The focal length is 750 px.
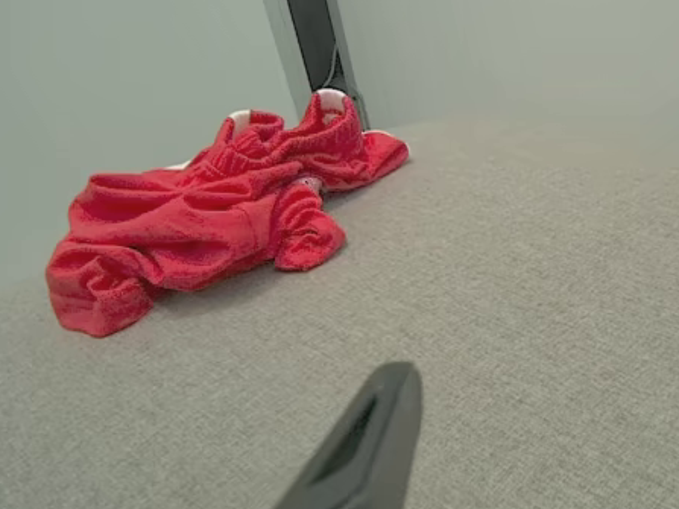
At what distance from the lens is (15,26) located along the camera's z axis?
0.886 meters

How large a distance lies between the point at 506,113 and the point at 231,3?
366 mm

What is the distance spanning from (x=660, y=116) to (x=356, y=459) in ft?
2.757

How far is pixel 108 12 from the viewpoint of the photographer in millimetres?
925

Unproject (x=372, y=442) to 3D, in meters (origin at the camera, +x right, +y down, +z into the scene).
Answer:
(0.004, 0.023, 0.090)

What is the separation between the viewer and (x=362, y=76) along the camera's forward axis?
1273 mm

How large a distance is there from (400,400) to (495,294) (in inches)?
9.80

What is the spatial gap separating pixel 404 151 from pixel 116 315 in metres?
0.223

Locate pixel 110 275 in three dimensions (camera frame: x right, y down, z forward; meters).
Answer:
(-0.110, 0.012, 0.414)

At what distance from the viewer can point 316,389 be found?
0.315 meters

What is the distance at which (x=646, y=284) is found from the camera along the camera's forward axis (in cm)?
31.4

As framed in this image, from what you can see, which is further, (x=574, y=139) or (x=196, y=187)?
(x=574, y=139)

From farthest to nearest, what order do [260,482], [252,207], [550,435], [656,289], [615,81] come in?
[615,81] → [252,207] → [656,289] → [260,482] → [550,435]

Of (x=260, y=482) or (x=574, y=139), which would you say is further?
(x=574, y=139)

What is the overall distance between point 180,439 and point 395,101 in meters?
0.981

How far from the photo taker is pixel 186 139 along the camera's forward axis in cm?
100.2

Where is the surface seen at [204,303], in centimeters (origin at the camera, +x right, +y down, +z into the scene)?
(-6.6, 2.6, 41.4)

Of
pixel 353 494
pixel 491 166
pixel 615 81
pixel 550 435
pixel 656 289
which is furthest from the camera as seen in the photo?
pixel 615 81

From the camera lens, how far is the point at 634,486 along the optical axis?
0.714 feet

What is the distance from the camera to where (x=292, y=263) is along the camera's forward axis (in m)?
0.412

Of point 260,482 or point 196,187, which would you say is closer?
point 260,482

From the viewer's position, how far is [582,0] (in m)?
0.852

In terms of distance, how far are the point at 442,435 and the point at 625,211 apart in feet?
0.615
